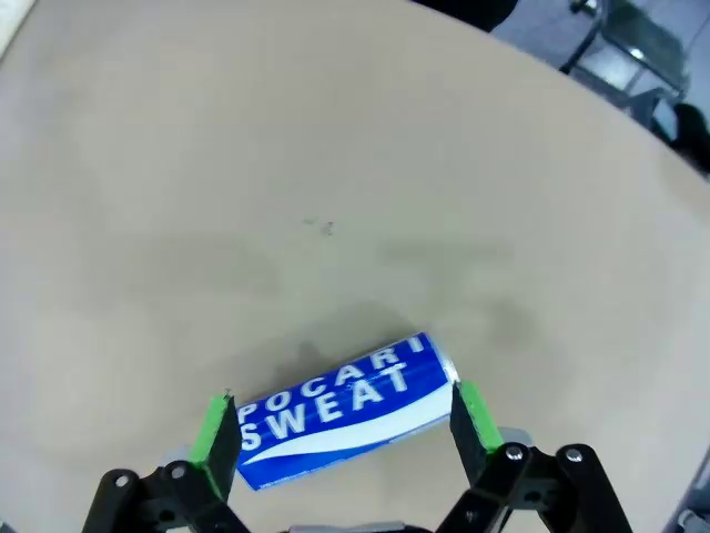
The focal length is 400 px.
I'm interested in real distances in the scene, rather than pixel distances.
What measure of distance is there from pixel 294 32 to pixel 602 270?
0.933ft

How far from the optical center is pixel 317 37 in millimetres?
251

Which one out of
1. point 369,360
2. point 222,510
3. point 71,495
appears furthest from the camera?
point 71,495

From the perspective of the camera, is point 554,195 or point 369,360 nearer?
point 369,360

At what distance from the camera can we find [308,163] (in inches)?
9.85

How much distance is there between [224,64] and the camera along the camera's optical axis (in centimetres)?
25.0

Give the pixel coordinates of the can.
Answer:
[334, 414]

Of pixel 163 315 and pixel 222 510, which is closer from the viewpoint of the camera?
pixel 222 510

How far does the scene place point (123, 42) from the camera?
0.248 metres

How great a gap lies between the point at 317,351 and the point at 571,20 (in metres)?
1.394

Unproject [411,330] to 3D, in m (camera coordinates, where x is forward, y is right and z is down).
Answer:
(0.251, 0.036, 0.036)

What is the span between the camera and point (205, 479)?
9.9 cm

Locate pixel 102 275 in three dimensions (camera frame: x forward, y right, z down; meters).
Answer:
(0.248, -0.183, 0.001)

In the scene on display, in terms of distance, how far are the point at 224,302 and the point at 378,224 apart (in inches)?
4.40

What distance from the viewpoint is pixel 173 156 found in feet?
0.817

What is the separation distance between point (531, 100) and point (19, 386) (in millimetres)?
478

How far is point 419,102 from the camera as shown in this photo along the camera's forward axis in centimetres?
25.1

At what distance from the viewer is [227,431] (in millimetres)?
131
